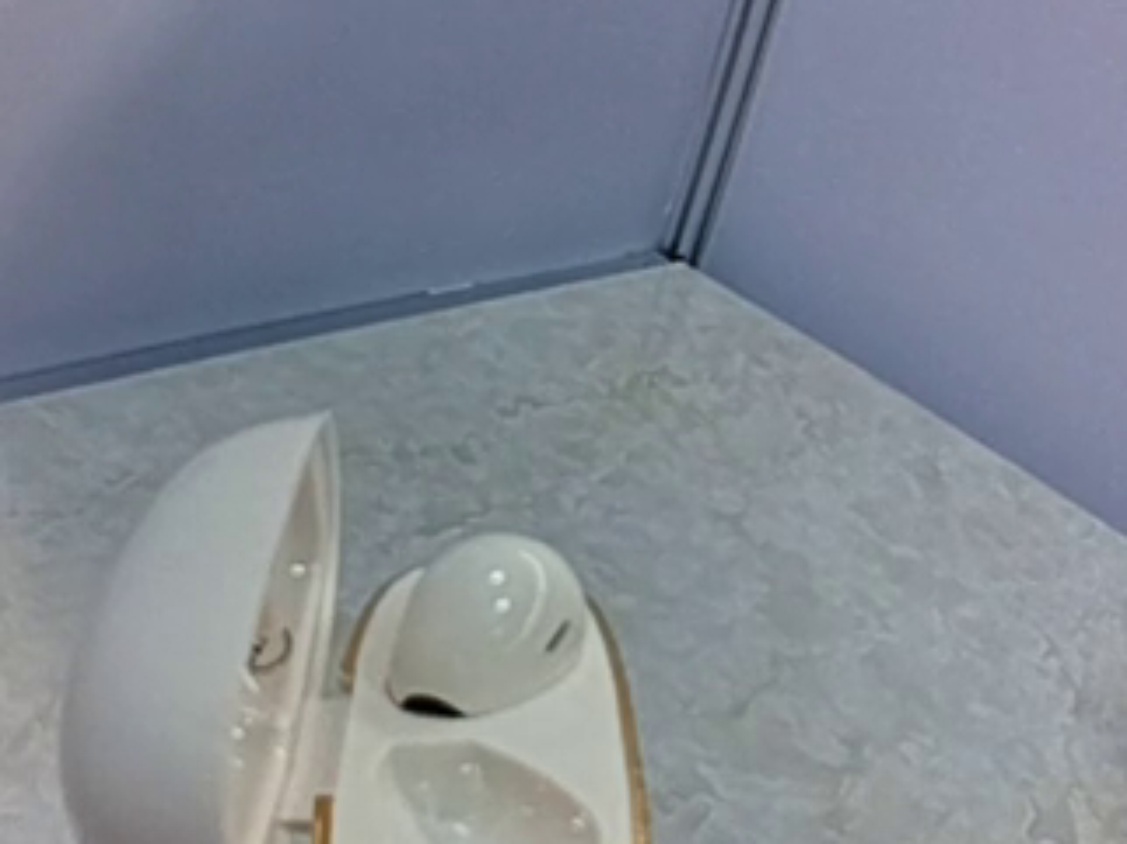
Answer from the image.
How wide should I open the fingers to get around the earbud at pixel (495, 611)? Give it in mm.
approximately 14 millimetres
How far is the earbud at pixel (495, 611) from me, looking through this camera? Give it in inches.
approximately 3.5 inches
